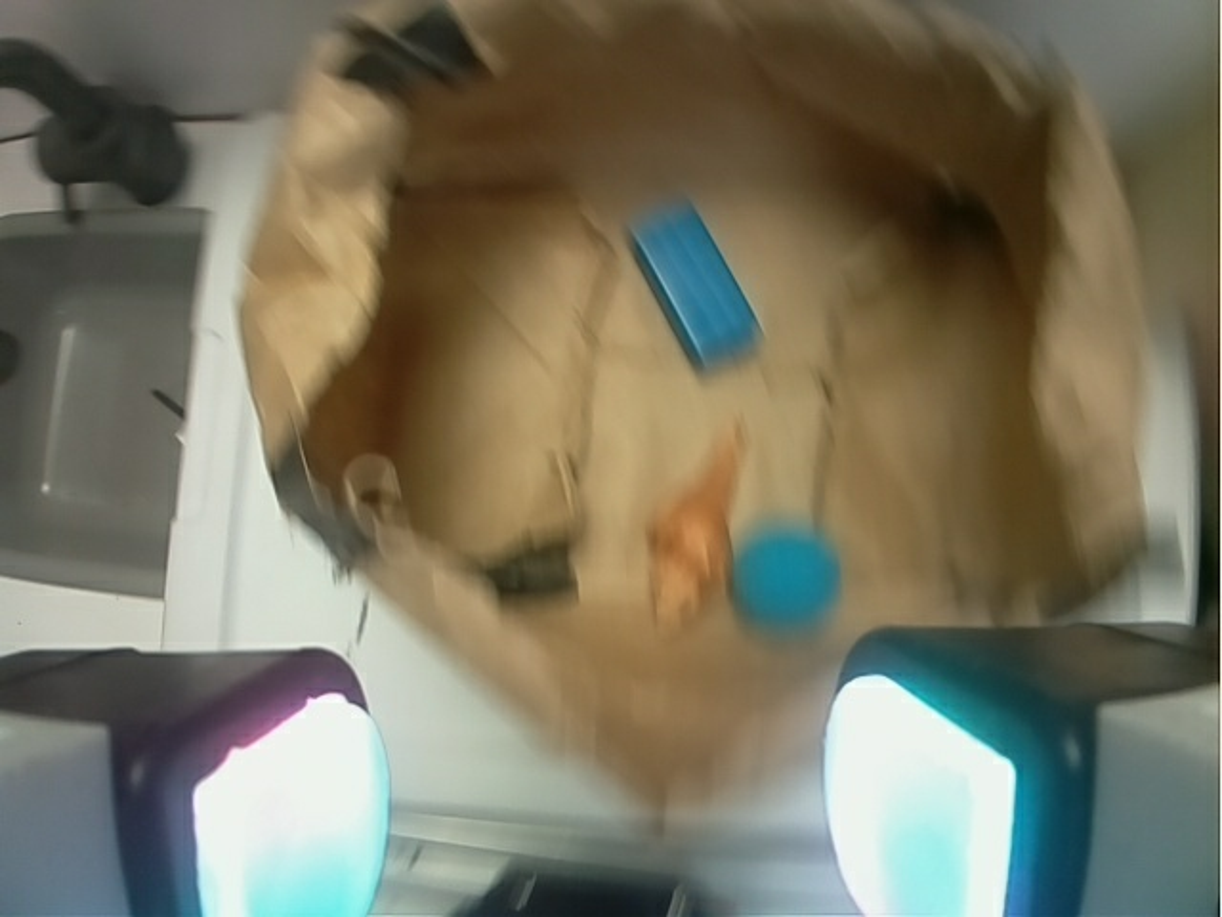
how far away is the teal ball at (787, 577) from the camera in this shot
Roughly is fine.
23 centimetres
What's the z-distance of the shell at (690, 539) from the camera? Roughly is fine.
24 centimetres
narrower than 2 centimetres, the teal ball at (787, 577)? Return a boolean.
false
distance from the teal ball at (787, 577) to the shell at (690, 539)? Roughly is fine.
4 centimetres
